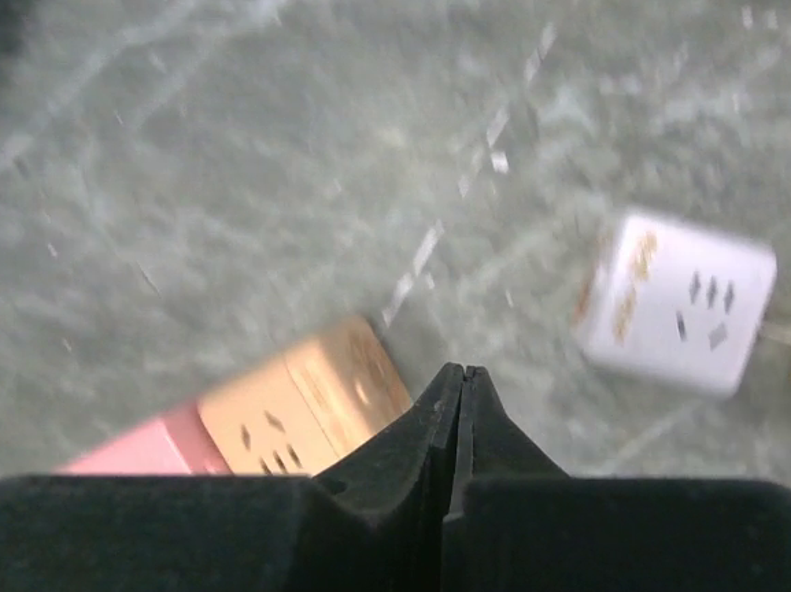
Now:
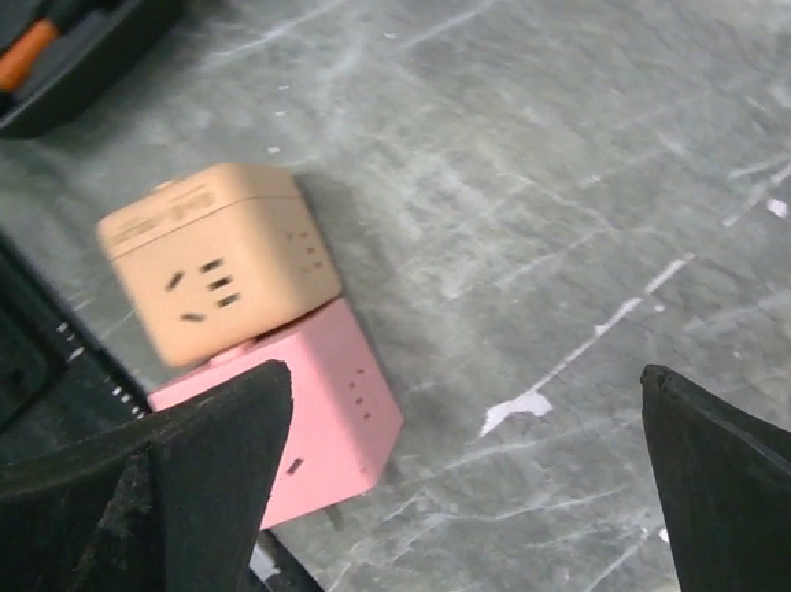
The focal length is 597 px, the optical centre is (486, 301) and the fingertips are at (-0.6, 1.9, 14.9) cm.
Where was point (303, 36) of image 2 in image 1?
[43, 145]
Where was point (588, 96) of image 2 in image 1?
[307, 118]
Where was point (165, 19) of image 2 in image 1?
out of view
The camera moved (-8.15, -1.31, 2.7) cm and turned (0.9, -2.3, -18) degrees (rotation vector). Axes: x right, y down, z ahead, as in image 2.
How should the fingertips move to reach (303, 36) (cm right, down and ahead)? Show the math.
In image 1: (43, 145)
Lens distortion: small
With the camera's turn undone = (43, 145) rotated by (-0.9, 2.3, 18) degrees = (146, 37)
Parallax in x = 146 - 303 = -157 px
Pixels from centre = 146 - 486 = -340 px
Depth = (focal length * move right - pixels from centre * move ahead) / parallax = (597 * (-8.15) - (-340) * 2.7) / (-157) = (-4865.55 - (-918)) / (-157) = -3947.55 / (-157) = 25.1 cm
Right of the camera = (x - centre x) * depth / focal length = (303 - 486) * 25.1 / 597 = -7.7 cm
Down from the camera = (y - centre y) * depth / focal length = (36 - 301) * 25.1 / 597 = -11.1 cm
Offset = (right, down, depth) - fingertips = (-7.7, -11.1, 25.1) - (-0.6, 1.9, 14.9) = (-7.1, -13.0, 10.2) cm
Between the fingers? no
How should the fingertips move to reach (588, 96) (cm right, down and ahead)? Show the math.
In image 1: (307, 118)
Lens distortion: small
With the camera's turn undone = (307, 118) rotated by (-0.9, 2.3, 18) degrees = (396, 88)
Parallax in x = 396 - 588 = -192 px
Pixels from centre = 396 - 486 = -90 px
Depth = (focal length * move right - pixels from centre * move ahead) / parallax = (597 * (-8.15) - (-90) * 2.7) / (-192) = (-4865.55 - (-243)) / (-192) = -4622.55 / (-192) = 24.1 cm
Right of the camera = (x - centre x) * depth / focal length = (588 - 486) * 24.1 / 597 = 4.1 cm
Down from the camera = (y - centre y) * depth / focal length = (96 - 301) * 24.1 / 597 = -8.3 cm
Offset = (right, down, depth) - fingertips = (4.1, -8.3, 24.1) - (-0.6, 1.9, 14.9) = (4.7, -10.2, 9.2) cm
Between the fingers? no
